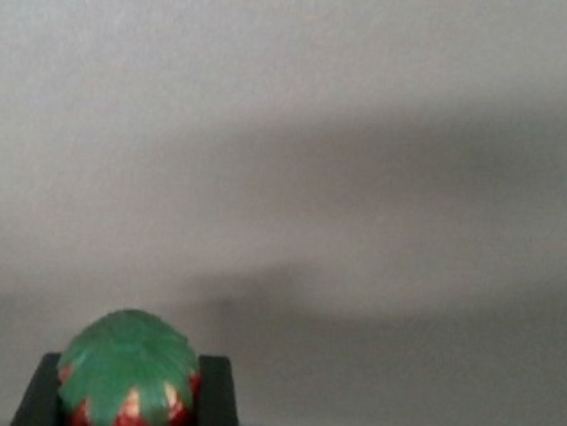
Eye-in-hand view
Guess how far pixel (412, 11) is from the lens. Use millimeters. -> 195mm
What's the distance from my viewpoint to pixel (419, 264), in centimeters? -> 21.3cm
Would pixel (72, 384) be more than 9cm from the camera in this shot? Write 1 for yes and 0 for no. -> 1
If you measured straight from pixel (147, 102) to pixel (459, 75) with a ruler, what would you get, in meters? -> 0.090m
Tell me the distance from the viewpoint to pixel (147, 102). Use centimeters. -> 20.1cm
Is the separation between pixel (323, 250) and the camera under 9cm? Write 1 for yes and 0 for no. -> 0
